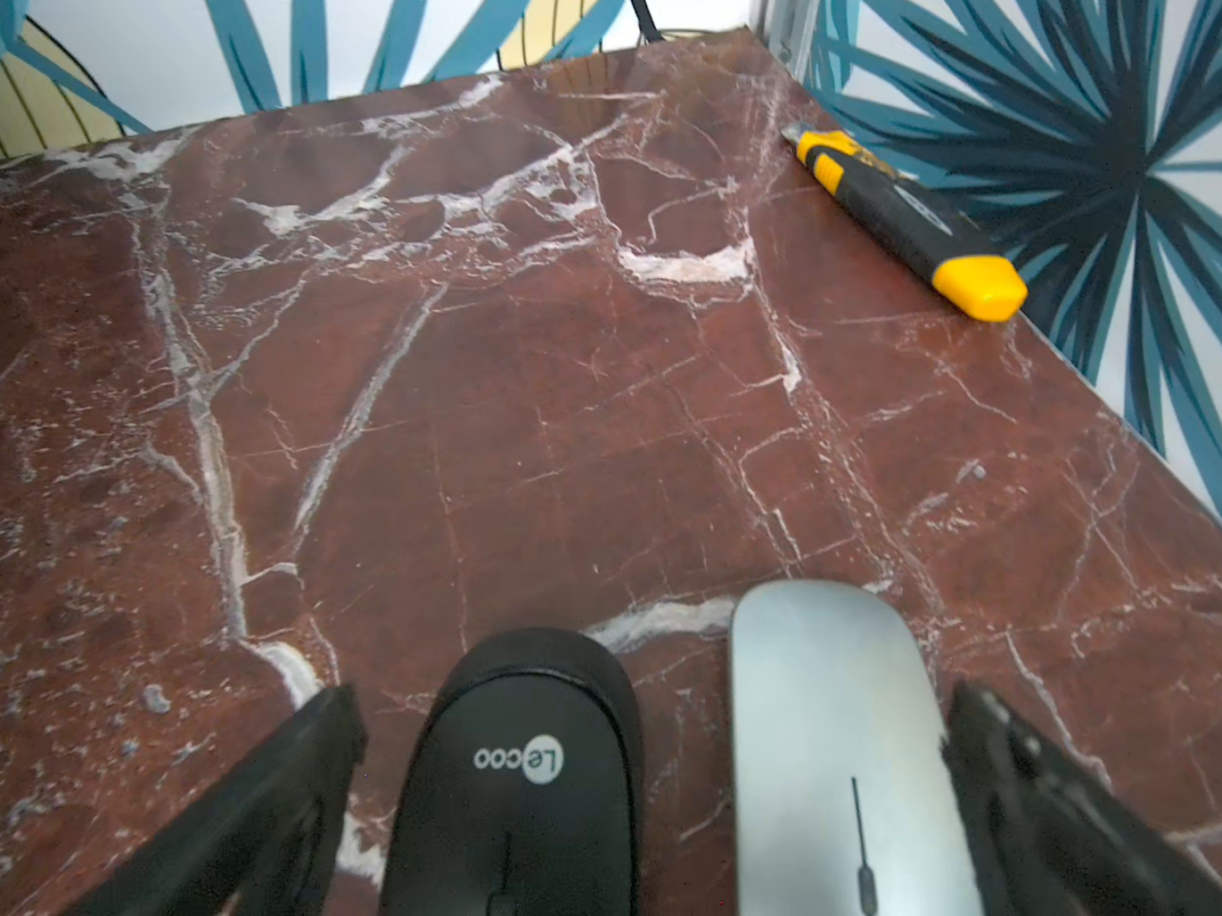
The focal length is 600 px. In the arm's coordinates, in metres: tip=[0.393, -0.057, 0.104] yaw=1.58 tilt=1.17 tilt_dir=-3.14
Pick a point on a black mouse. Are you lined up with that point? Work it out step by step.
Black mouse: pixel (521, 772)
Going straight down, the gripper lands at: (645, 788)
Error right in the image ≈ -0.029 m
Error up in the image ≈ 0.001 m
Image right, in the arm's axes = (cos(yaw), sin(yaw)) = (cos(1.58), sin(1.58)) = (-0.009, 1.000)
Image up, in the arm's axes = (-sin(yaw), cos(yaw)) = (-1.000, -0.009)
Move = error right × image right + error up × image up = -0.029 × (-0.009, 1.000) + 0.001 × (-1.000, -0.009) = (-0.001, -0.029) m
New position = tip + move = (0.393, -0.057) + (-0.001, -0.029) = (0.392, -0.086) m
Length of the move = √((-0.001)² + (-0.029)²) = 0.029 m
Lined up (within 0.02 m)? 0.029 ≥ 0.02, so no
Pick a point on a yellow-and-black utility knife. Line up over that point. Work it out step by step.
Yellow-and-black utility knife: pixel (909, 217)
Going straight down, the gripper lands at: (645, 788)
Error right in the image ≈ 0.120 m
Error up in the image ≈ 0.210 m
Image right, in the arm's axes = (cos(yaw), sin(yaw)) = (cos(1.58), sin(1.58)) = (-0.009, 1.000)
Image up, in the arm's axes = (-sin(yaw), cos(yaw)) = (-1.000, -0.009)
Move = error right × image right + error up × image up = 0.120 × (-0.009, 1.000) + 0.210 × (-1.000, -0.009) = (-0.211, 0.118) m
New position = tip + move = (0.393, -0.057) + (-0.211, 0.118) = (0.182, 0.061) m
Length of the move = √((-0.211)² + 0.118²) = 0.242 m
Lined up before the move (within 0.02 m)? 0.242 ≥ 0.02, so no
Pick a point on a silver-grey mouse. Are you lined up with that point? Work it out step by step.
Silver-grey mouse: pixel (835, 754)
Going straight down, the gripper lands at: (645, 788)
Error right in the image ≈ 0.048 m
Error up in the image ≈ 0.008 m
Image right, in the arm's axes = (cos(yaw), sin(yaw)) = (cos(1.58), sin(1.58)) = (-0.009, 1.000)
Image up, in the arm's axes = (-sin(yaw), cos(yaw)) = (-1.000, -0.009)
Move = error right × image right + error up × image up = 0.048 × (-0.009, 1.000) + 0.008 × (-1.000, -0.009) = (-0.008, 0.048) m
New position = tip + move = (0.393, -0.057) + (-0.008, 0.048) = (0.385, -0.009) m
Length of the move = √((-0.008)² + 0.048²) = 0.049 m
Lined up (within 0.02 m)? 0.049 ≥ 0.02, so no
